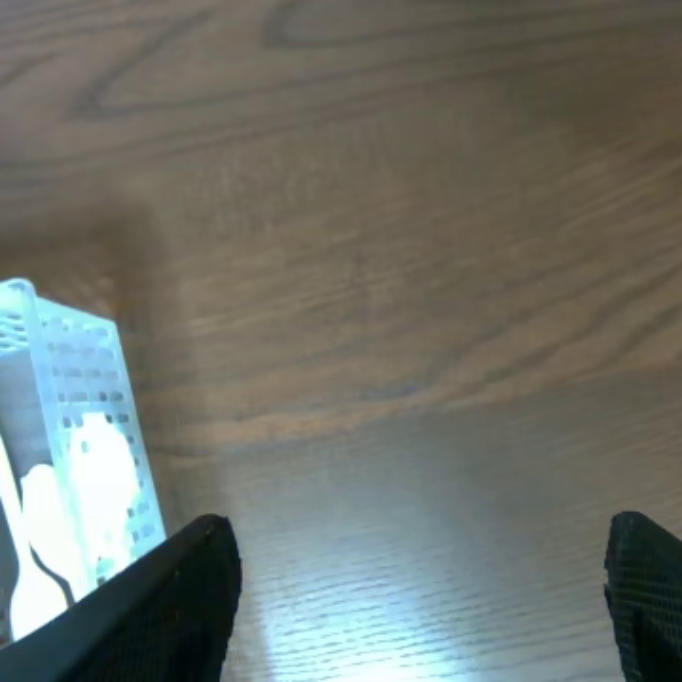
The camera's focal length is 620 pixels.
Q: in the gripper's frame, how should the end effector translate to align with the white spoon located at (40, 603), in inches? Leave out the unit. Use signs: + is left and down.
(8.9, 9.0)

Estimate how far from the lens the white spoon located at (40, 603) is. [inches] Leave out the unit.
14.6

